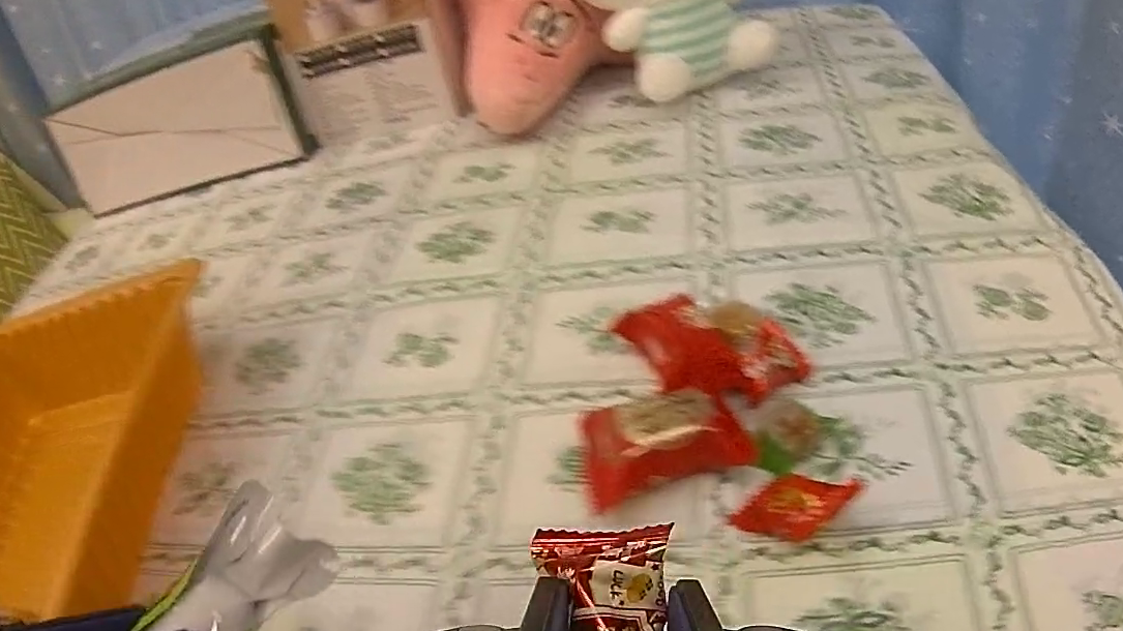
Q: Could the gripper sweep through the whole right half of the photo and hit the part of the orange plastic tray at (47, 451)? Return JSON.
A: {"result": "no"}
Q: Counting pixel columns from the left edge, does the orange plastic tray at (47, 451) come after the middle column? Return JSON.
A: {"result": "no"}
